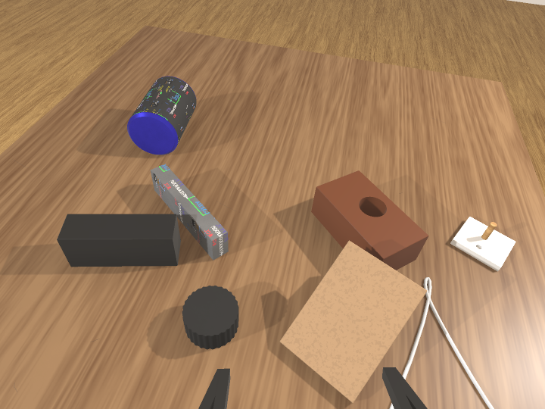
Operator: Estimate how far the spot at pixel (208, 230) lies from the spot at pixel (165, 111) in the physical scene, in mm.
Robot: 205
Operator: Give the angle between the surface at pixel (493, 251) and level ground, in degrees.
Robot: 0
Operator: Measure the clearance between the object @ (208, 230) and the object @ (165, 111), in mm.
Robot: 54
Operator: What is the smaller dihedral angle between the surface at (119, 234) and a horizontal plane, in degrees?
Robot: 1
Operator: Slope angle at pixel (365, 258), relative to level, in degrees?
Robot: 33
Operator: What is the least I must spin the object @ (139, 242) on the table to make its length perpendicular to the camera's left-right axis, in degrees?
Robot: 83
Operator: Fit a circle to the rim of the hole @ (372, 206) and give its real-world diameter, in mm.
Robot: 34
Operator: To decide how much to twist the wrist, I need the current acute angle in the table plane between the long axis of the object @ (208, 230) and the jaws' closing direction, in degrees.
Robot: 52
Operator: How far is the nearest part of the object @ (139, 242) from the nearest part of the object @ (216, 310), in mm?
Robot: 57
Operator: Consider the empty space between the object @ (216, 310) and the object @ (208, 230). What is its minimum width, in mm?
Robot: 52
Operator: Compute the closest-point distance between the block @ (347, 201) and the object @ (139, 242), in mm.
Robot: 175
